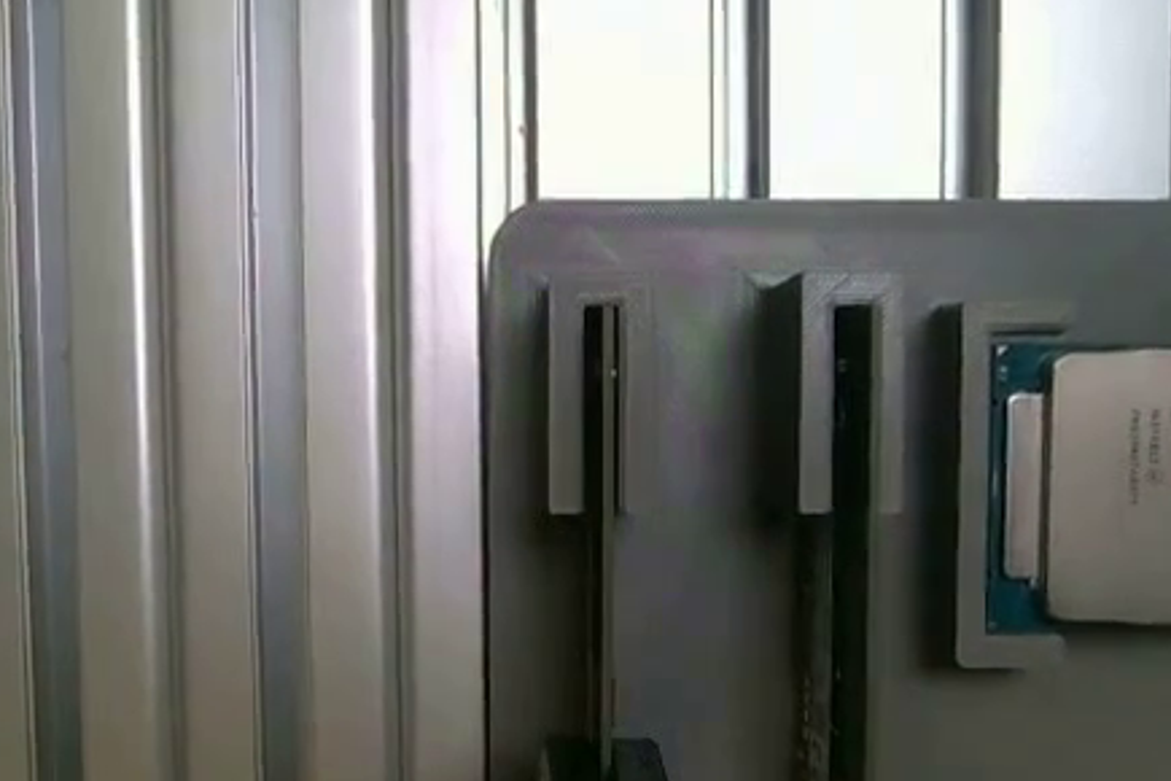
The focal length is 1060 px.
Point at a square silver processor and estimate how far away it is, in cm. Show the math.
Location: (1166, 515)
Endpoints: (1168, 351), (1168, 623)
Size in the image = 623 - 351 = 272 px
Physical size: about 4.2 cm
Depth = focal length * physical size / size in the image = 1060 * 4.2 / 272 = 16.4 cm
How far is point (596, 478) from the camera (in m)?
0.158
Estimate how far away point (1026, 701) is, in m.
0.175
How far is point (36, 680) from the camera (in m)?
0.184
